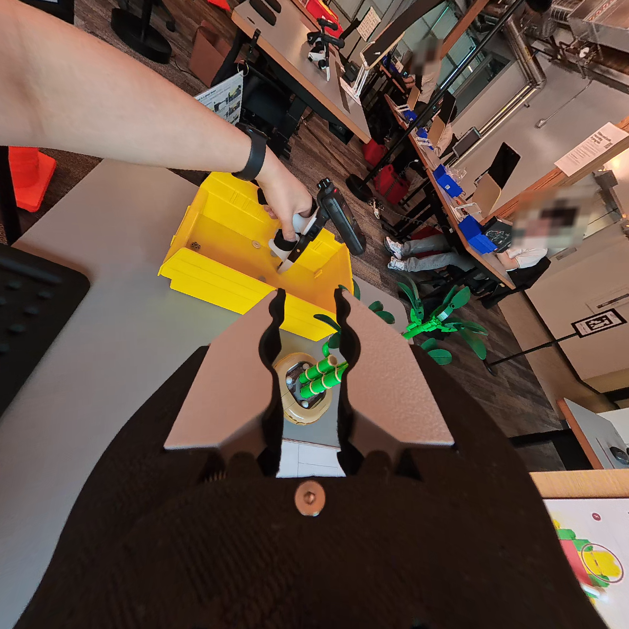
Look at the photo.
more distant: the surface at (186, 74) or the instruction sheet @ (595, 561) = surface at (186, 74)
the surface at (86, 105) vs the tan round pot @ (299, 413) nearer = surface at (86, 105)
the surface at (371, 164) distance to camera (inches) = 164
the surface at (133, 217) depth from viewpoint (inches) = 16
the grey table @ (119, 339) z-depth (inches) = 12
